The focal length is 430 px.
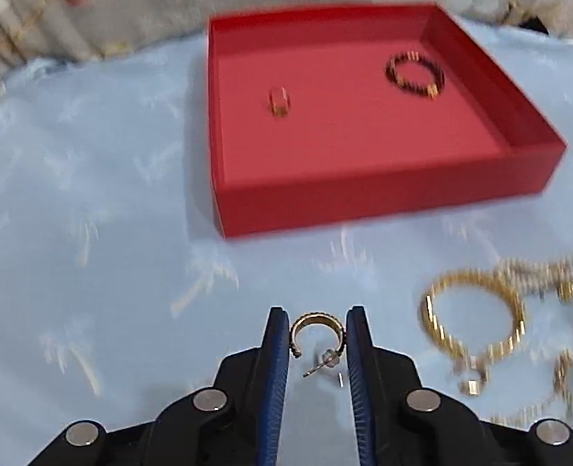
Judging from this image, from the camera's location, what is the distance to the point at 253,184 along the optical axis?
0.747 feet

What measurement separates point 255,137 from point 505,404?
254 mm

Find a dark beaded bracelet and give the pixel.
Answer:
(415,75)

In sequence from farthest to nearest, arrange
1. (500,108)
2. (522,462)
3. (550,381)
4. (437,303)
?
(500,108) → (437,303) → (550,381) → (522,462)

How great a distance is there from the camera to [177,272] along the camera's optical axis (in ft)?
0.804

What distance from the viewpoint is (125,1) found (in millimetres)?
423

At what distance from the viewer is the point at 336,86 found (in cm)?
36.8

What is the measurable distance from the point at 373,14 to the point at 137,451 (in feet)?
1.419

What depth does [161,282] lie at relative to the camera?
0.788 ft

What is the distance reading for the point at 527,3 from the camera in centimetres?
45.1

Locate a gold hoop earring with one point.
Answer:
(313, 321)

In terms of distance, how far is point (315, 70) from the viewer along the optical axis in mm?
383

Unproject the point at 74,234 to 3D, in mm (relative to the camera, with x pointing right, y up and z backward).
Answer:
(-147, -3, -269)

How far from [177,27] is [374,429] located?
0.509 metres

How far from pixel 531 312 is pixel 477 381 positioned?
60 mm

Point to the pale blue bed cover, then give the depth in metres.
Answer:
[39,243], 0.263 metres

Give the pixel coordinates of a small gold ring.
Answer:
(280,101)

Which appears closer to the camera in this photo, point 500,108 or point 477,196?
point 477,196

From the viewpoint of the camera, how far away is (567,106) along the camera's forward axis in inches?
13.96

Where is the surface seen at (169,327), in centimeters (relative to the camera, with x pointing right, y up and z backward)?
(-6.3, -5.1, -21.9)

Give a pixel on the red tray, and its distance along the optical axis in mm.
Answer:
(246, 202), 237 mm

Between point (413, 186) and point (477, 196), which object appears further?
point (477, 196)
